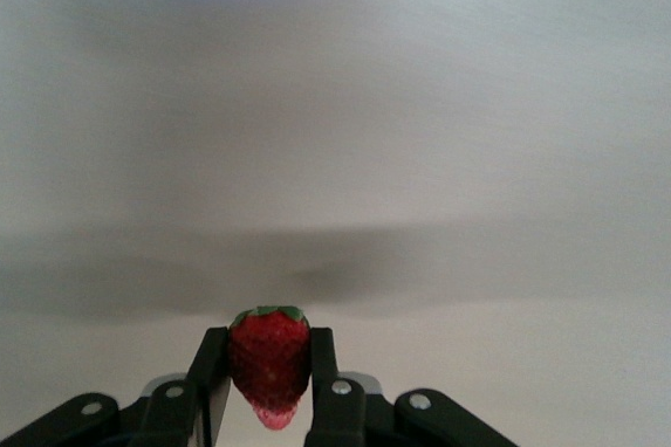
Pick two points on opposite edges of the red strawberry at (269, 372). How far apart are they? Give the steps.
Physical size ≈ 3.9 cm
Opposite edges: (269, 307), (269, 427)
Size in pixels = 427 - 307 = 120 px
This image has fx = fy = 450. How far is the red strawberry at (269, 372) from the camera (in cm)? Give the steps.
Depth = focal length × physical size / size in pixels = 450 × 3.9 / 120 = 14.6 cm
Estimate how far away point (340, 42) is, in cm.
14.6
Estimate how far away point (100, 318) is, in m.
0.200
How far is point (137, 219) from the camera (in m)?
0.177
